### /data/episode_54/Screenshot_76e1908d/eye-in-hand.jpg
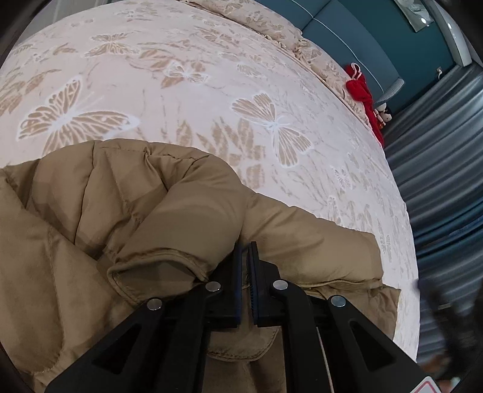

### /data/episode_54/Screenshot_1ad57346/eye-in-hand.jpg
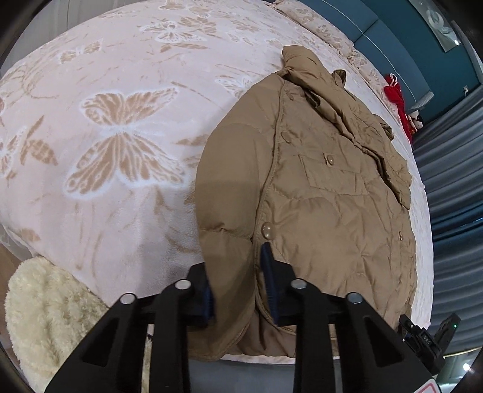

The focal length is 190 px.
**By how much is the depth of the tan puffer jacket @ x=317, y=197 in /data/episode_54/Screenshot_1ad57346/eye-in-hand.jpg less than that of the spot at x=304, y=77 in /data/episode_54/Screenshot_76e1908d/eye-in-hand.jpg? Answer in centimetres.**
42.0 cm

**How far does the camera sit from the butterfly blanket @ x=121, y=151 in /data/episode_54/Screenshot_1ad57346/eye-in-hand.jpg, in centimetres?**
~11.6 cm

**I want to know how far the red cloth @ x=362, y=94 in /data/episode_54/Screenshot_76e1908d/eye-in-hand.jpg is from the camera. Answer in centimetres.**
~86.6 cm

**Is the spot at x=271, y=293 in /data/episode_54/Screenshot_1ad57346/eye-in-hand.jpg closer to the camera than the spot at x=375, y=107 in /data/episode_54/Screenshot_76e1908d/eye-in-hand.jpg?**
Yes

